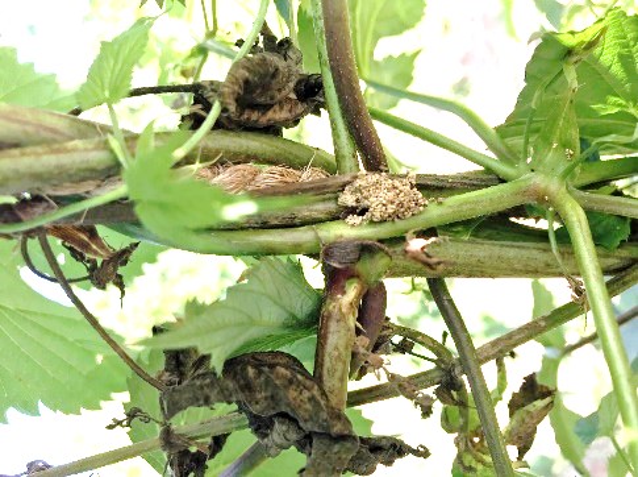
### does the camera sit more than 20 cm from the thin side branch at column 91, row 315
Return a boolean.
True

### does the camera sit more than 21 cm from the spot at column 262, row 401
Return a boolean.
True

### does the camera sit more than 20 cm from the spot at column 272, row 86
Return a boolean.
True

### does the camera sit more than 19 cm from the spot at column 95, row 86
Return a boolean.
True

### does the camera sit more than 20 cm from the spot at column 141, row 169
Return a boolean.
True

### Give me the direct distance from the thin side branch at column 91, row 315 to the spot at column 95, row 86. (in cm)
Approximately 6.3 cm.

